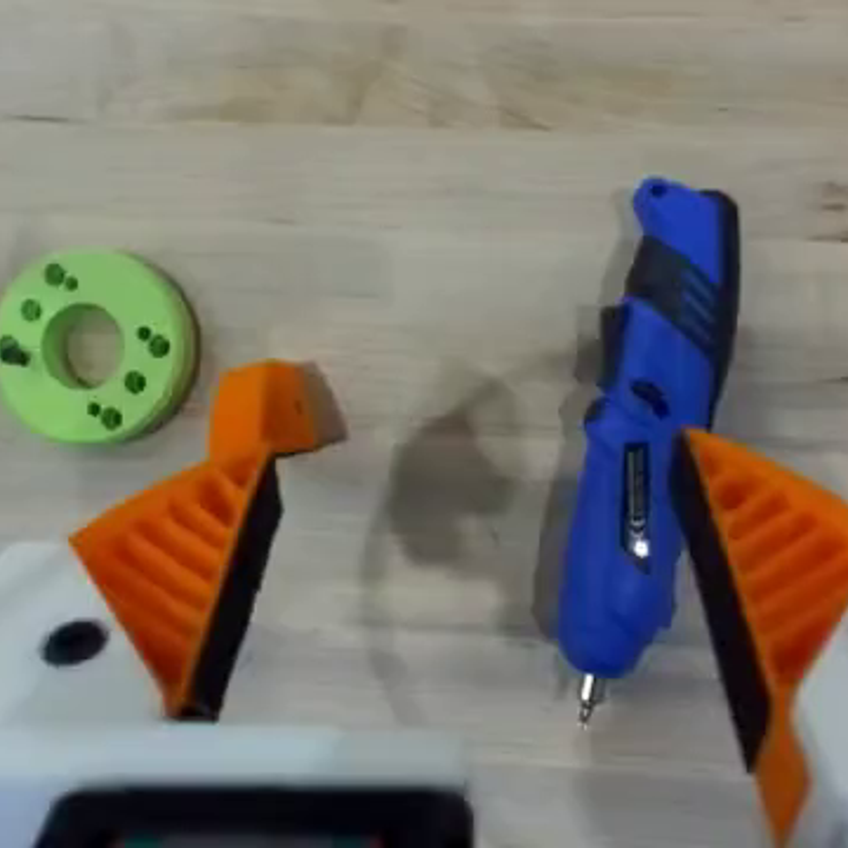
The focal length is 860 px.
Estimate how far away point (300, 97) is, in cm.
39.2
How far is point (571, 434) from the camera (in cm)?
38.2
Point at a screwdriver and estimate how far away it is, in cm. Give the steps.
Location: (646, 436)
Endpoints: (582, 714), (699, 193)
Size in the image = sqrt((699 - 582)^2 + (714 - 193)^2) = 534 px
True size ≈ 21.9 cm
Depth = focal length * true size / size in the image = 860 * 21.9 / 534 = 35.3 cm
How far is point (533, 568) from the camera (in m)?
0.383
